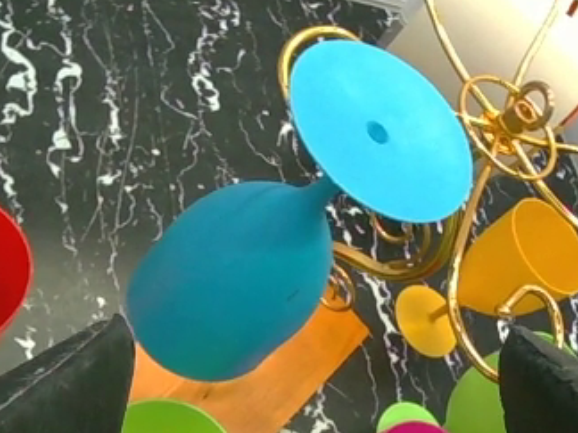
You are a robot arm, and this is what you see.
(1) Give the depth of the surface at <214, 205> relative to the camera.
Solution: 301mm from the camera.
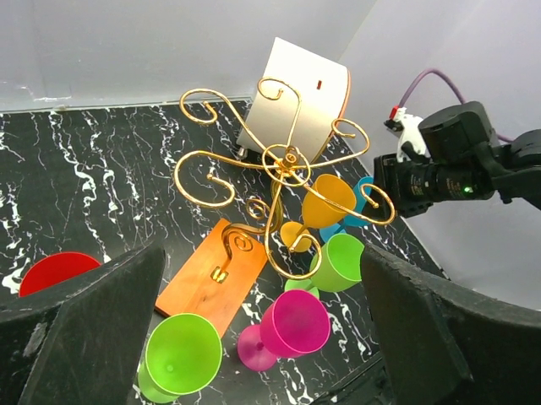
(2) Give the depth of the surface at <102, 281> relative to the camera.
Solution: 95mm from the camera.
